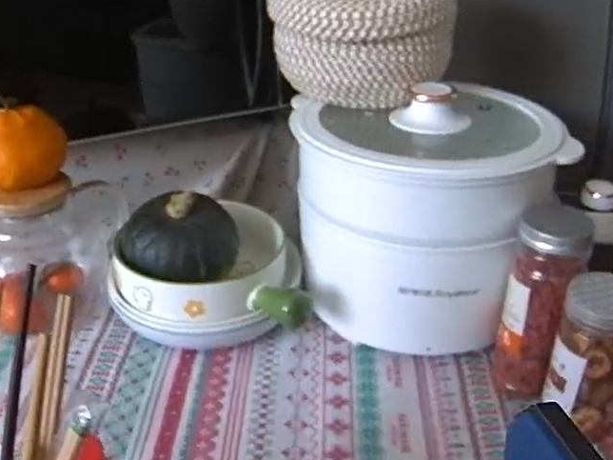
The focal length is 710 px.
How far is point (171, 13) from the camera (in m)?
0.727
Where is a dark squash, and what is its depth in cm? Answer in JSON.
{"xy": [180, 238], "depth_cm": 58.7}
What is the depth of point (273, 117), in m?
0.853
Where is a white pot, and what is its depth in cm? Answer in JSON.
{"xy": [422, 215], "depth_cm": 50.3}
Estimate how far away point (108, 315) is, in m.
0.650
